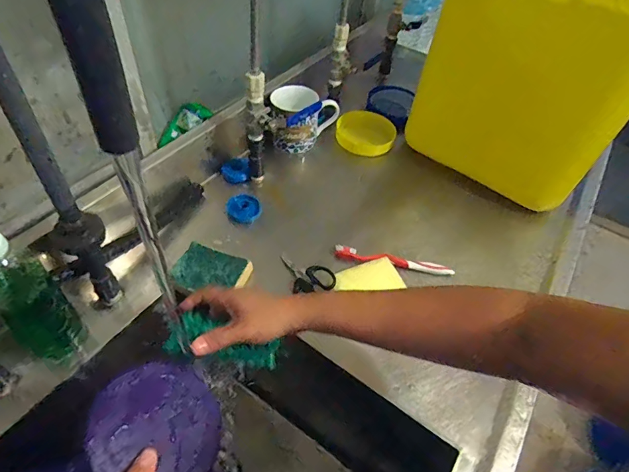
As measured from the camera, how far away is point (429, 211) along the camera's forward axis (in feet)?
2.563

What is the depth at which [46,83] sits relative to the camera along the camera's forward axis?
0.546 meters

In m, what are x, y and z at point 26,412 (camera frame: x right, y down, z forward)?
(-0.340, 0.208, 0.488)

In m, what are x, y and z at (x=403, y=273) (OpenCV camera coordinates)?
(0.142, 0.059, 0.650)

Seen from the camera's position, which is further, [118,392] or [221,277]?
[221,277]

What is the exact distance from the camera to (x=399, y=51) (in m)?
1.061

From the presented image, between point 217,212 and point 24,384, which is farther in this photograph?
point 217,212

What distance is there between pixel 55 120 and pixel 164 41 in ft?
0.666

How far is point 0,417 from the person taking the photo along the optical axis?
0.471m

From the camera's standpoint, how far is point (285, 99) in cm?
76.2

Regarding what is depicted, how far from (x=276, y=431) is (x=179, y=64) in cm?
68.4

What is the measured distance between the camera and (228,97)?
0.766 metres

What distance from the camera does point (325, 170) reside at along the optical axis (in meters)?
0.819

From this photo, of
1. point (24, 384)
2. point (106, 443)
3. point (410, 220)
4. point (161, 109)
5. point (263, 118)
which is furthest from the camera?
point (410, 220)

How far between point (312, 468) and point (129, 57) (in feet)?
2.465

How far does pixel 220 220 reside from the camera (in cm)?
65.6

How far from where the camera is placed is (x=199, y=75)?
708mm

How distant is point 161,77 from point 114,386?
19.72 inches

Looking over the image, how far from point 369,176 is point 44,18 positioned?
0.564 meters

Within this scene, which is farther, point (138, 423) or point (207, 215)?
point (207, 215)

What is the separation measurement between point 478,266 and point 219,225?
45.8 centimetres

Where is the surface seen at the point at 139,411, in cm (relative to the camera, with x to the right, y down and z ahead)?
(-15.6, 15.6, 36.8)

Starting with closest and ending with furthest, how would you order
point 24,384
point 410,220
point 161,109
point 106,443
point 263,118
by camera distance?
1. point 106,443
2. point 24,384
3. point 263,118
4. point 161,109
5. point 410,220
